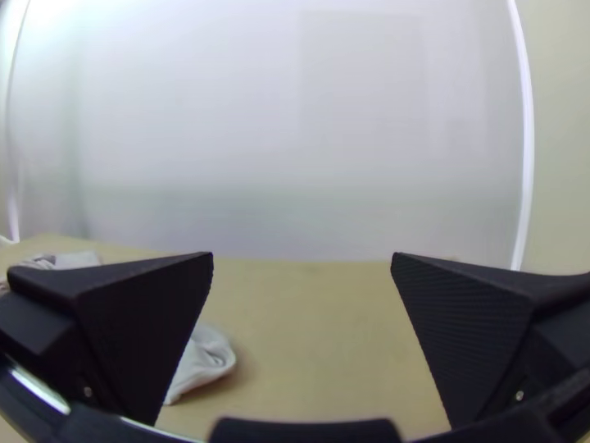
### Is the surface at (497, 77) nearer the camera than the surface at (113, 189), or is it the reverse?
the surface at (497, 77)

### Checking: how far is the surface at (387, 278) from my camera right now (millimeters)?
roughly 459 mm

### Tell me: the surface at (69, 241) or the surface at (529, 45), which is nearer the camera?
the surface at (529, 45)

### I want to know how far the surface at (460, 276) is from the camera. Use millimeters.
roughly 63 mm

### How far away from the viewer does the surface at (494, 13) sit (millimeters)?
roughly 442 mm

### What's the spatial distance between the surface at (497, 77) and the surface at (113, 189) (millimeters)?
roughly 1087 mm

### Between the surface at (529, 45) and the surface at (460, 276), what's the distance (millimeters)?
roughly 809 mm

